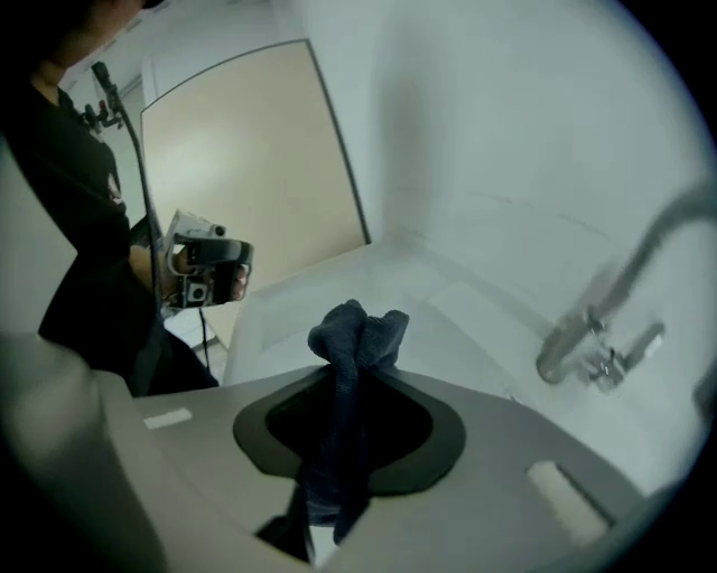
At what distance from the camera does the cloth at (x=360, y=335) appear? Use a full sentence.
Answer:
The cloth at (x=360, y=335) has a depth from the camera of 4.1 in.
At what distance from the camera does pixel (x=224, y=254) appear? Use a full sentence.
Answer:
Pixel (x=224, y=254) has a depth from the camera of 6.9 in.
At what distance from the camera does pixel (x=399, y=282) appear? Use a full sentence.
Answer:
Pixel (x=399, y=282) has a depth from the camera of 14.3 in.
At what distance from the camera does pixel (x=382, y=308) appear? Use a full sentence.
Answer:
Pixel (x=382, y=308) has a depth from the camera of 12.8 in.
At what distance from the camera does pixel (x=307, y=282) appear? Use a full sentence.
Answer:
Pixel (x=307, y=282) has a depth from the camera of 16.5 in.
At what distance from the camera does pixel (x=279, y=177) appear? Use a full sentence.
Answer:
Pixel (x=279, y=177) has a depth from the camera of 24.0 in.
